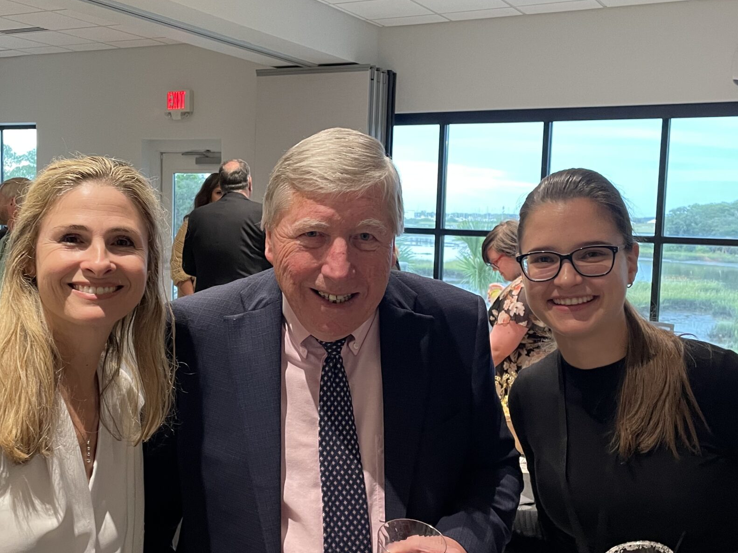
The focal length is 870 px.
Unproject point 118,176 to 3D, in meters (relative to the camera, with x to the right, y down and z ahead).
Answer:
(-0.39, -0.16, 1.33)

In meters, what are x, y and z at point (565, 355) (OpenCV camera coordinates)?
(0.35, 0.14, 1.57)

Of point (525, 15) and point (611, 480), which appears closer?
point (611, 480)

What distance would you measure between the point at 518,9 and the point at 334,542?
6.72 meters

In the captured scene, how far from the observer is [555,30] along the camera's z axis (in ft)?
24.6

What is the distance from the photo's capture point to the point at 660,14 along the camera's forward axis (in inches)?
280

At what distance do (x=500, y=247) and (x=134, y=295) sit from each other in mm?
2432

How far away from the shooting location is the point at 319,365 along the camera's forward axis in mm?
1434

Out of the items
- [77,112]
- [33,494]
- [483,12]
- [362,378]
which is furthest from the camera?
[77,112]

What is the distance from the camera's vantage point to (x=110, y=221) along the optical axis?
1281 mm

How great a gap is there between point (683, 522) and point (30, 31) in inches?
334

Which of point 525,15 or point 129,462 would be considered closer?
point 129,462

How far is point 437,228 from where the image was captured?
839 cm

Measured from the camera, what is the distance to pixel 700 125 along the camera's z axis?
284 inches

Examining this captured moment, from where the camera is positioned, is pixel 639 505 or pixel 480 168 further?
pixel 480 168

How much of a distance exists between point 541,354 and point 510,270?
2.13 feet

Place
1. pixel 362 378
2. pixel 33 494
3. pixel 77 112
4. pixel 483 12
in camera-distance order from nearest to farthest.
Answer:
1. pixel 33 494
2. pixel 362 378
3. pixel 483 12
4. pixel 77 112

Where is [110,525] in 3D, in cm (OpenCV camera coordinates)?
(-39, 37, 128)

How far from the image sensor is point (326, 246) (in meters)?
1.34

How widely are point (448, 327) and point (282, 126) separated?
701 centimetres

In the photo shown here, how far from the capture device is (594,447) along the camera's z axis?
1506 mm

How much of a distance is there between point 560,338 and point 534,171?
260 inches

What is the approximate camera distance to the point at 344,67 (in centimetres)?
797
